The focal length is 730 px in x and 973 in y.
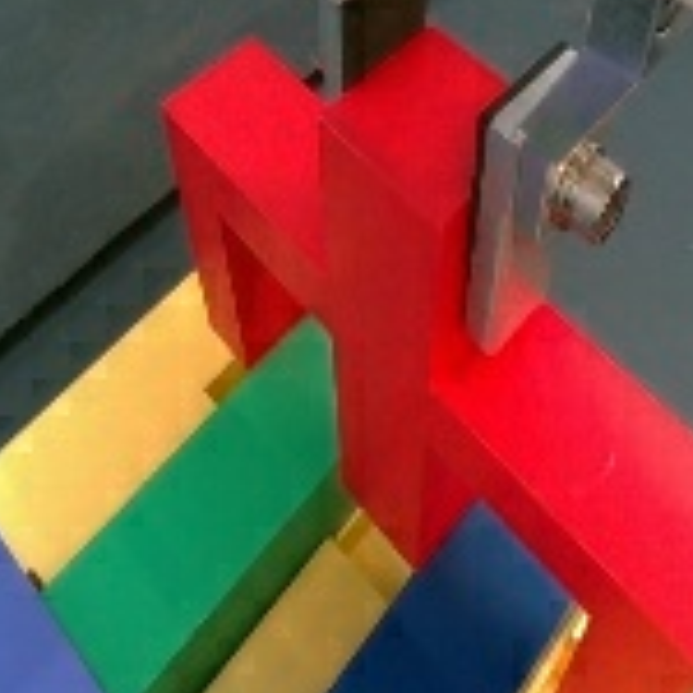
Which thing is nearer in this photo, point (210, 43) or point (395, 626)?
point (395, 626)

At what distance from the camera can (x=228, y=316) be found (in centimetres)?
22.1

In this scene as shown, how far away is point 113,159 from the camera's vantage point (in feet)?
1.166

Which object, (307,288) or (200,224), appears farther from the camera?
(200,224)

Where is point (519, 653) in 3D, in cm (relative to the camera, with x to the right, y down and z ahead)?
(4.6, 6.1, 18.7)

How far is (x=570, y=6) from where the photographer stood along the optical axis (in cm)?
45.4

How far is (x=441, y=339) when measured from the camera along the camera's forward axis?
0.137 m

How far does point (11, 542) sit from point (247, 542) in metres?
0.085

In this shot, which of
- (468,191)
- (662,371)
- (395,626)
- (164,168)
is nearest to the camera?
(468,191)

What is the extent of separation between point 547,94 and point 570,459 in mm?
52

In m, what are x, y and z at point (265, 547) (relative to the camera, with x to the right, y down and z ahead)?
(-0.023, 0.043, 0.204)

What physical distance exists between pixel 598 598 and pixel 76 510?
17.5cm

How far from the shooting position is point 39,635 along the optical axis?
0.178 metres

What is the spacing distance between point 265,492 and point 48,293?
18.0 centimetres

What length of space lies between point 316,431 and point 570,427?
0.098m

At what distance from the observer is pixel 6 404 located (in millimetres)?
324

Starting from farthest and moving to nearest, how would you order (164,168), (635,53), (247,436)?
(164,168) → (247,436) → (635,53)

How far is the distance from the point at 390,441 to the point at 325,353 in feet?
0.232

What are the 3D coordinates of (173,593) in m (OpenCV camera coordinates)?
(-0.047, 0.050, 0.197)

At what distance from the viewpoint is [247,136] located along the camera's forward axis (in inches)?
7.07

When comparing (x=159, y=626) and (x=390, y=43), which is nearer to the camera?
(x=390, y=43)

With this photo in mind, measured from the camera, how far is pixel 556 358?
14.6 cm

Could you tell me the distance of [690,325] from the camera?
34.0 cm
